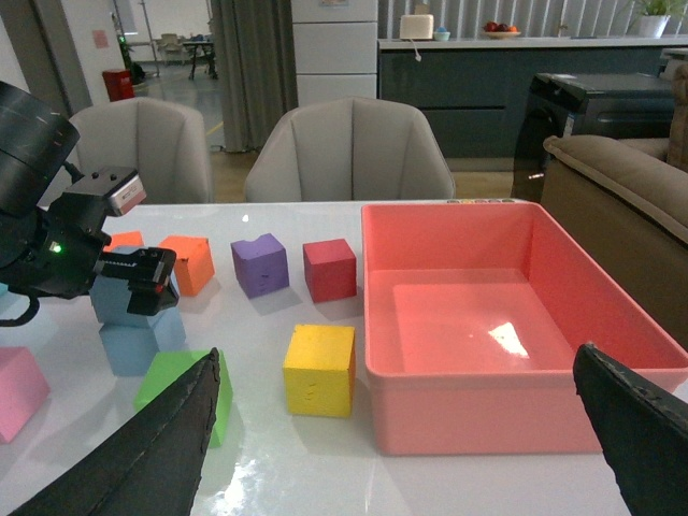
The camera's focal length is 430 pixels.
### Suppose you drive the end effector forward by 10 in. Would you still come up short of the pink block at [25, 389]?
nope

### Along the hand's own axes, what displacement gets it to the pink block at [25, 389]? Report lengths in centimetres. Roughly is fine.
left by 31 cm; down by 24 cm; forward by 21 cm

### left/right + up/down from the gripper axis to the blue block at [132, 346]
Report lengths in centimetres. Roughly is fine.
left by 23 cm; down by 22 cm

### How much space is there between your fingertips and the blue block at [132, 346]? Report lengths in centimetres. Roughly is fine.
around 41 cm

